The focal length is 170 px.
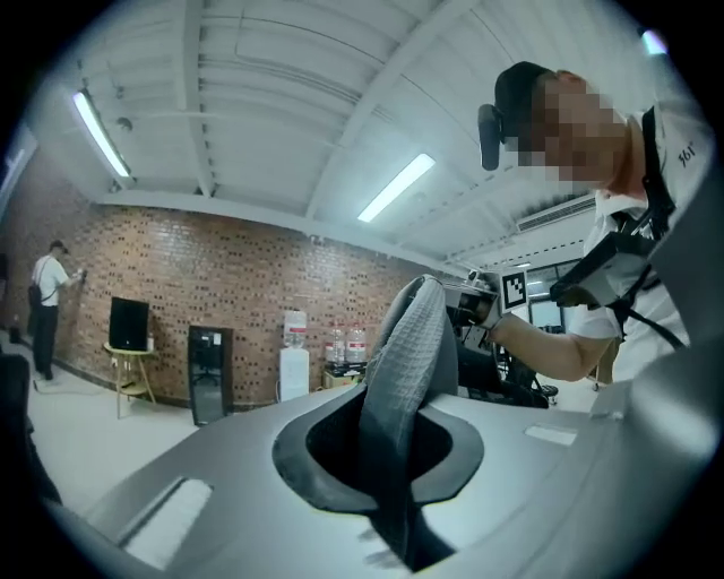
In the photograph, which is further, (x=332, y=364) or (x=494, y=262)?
(x=494, y=262)

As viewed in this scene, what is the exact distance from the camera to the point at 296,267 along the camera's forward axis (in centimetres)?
218.9

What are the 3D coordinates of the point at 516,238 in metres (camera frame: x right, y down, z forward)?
(2.654, -0.959, 2.377)

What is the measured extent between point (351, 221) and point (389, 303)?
5.013 feet

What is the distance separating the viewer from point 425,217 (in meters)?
2.541

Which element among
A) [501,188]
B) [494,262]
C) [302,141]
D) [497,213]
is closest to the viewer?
[302,141]

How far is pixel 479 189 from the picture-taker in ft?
5.793

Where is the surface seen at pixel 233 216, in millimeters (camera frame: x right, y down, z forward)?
(-1723, -981, 1780)

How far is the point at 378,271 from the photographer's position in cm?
288.1

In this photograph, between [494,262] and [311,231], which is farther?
[494,262]

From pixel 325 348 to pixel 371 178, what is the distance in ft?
7.439

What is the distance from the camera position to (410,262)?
3317mm

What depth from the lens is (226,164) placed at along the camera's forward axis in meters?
1.388

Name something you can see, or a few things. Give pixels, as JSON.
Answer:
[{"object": "cloth", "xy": [410, 351]}, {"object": "person", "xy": [49, 304]}]

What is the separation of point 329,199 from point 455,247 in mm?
2682

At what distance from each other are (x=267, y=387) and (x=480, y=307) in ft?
7.763

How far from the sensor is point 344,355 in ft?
6.855

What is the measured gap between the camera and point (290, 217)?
2.197 metres
